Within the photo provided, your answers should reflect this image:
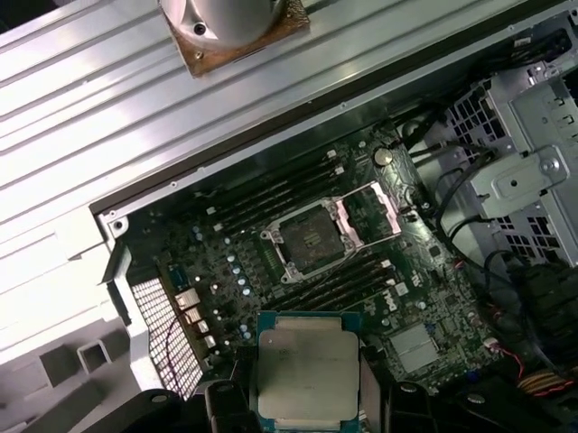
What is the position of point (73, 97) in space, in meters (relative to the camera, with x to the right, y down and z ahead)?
(-0.264, -0.151, 0.438)

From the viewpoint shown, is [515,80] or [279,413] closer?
[279,413]

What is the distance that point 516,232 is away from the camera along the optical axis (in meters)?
0.391

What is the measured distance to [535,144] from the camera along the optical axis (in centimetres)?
32.9

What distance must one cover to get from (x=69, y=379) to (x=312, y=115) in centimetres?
41.6

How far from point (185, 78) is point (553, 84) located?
389mm

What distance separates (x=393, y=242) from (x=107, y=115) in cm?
37.6

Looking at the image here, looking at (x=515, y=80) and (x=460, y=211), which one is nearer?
(x=515, y=80)

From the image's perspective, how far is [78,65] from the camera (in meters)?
0.439

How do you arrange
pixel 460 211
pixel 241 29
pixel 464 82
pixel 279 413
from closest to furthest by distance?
pixel 279 413, pixel 464 82, pixel 241 29, pixel 460 211

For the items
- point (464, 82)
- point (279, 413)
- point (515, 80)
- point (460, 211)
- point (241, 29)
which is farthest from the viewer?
point (460, 211)

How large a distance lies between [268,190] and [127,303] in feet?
0.639

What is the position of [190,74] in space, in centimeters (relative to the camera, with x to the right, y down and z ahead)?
(-11.9, -17.9, 43.7)

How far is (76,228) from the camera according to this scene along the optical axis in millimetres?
262

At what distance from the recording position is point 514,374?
0.373 meters

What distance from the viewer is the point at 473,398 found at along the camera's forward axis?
0.106 meters

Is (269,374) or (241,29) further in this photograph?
(241,29)

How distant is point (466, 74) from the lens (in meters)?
0.366

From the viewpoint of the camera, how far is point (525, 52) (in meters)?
0.311

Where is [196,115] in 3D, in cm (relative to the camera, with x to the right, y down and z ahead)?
(-11.1, -12.8, 43.6)

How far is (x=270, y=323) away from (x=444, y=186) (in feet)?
1.115

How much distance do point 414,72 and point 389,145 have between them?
0.496ft

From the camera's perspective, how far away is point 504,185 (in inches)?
12.89
